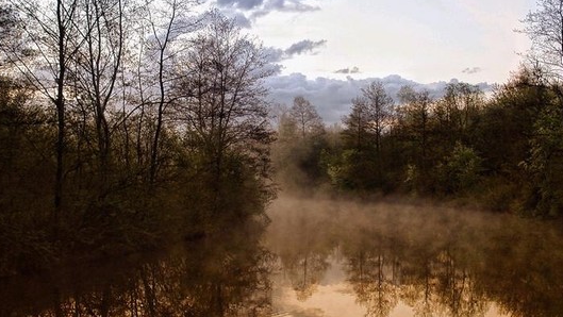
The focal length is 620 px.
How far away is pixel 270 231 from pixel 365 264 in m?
12.2

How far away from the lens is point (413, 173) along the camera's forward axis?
43428 millimetres

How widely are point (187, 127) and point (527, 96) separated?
17.7 metres

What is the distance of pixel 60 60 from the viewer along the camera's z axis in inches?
673

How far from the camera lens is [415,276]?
1555 centimetres

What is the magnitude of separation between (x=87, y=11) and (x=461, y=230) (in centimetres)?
1731

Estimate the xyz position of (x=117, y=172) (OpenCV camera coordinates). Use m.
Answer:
(-5.08, 0.44, 19.29)

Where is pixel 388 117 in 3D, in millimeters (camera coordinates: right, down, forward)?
(8692, -3332, 50536)

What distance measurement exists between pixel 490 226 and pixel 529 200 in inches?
141

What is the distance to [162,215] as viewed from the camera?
795 inches

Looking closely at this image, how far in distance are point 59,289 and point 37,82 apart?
5.96 meters

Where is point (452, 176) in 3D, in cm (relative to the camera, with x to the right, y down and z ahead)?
(1090, 111, 3985)

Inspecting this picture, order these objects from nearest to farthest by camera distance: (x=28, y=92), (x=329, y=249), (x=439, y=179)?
(x=28, y=92), (x=329, y=249), (x=439, y=179)

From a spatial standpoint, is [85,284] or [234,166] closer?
[85,284]

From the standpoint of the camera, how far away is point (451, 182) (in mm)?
40045

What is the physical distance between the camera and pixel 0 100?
1490 centimetres

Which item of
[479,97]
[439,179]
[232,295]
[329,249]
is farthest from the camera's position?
[479,97]

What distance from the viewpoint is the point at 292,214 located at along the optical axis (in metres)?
41.8

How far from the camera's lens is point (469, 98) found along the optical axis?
1950 inches

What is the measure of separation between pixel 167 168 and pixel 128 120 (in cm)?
217

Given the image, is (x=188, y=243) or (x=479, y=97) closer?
(x=188, y=243)

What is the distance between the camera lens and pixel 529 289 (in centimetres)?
1327
